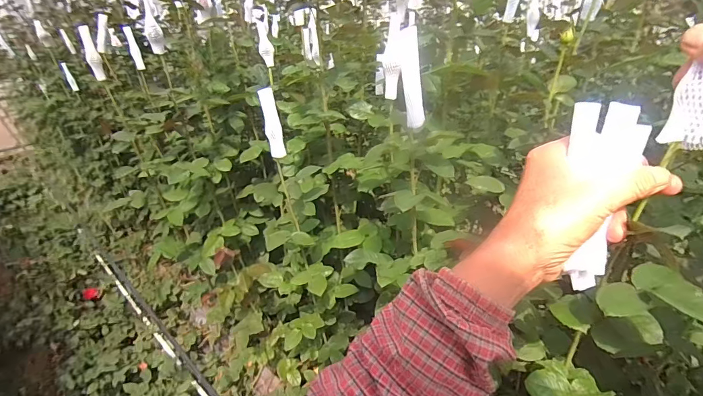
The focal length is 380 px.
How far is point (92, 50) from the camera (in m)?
0.725
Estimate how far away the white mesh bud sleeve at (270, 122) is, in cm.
55.4
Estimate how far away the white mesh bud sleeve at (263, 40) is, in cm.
85.3
